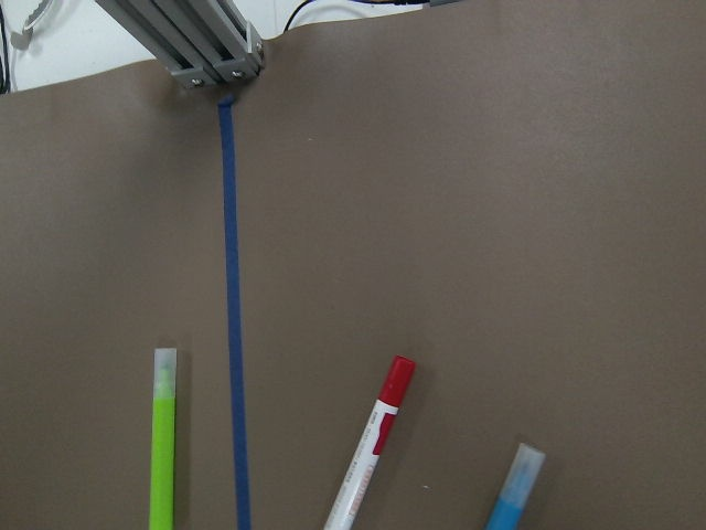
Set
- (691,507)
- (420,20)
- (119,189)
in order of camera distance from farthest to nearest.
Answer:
(119,189)
(420,20)
(691,507)

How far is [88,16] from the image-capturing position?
0.568 metres

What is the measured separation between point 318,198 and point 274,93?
0.092 m

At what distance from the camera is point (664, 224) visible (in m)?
0.322

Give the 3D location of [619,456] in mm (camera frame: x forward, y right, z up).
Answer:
(310, 163, -118)

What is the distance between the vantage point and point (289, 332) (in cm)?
36.3

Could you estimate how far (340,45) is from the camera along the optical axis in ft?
1.258

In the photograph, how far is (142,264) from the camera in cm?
39.5

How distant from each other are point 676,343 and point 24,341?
47.3cm

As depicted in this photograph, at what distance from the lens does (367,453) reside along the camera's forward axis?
32.8 centimetres

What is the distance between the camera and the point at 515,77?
35.4 cm

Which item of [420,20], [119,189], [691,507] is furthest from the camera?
[119,189]

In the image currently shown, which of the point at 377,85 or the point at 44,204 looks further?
the point at 44,204

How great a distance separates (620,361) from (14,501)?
0.452m

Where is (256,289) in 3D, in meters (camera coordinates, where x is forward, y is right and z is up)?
(0.373, -0.071, -0.019)

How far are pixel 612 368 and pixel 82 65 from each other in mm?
593

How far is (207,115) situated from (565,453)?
0.350 metres

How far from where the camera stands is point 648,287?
31.9cm

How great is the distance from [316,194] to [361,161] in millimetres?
41

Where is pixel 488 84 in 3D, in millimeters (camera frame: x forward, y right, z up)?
(357, 95, 125)

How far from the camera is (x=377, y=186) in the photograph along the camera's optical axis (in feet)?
1.195

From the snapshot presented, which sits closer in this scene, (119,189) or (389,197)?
(389,197)
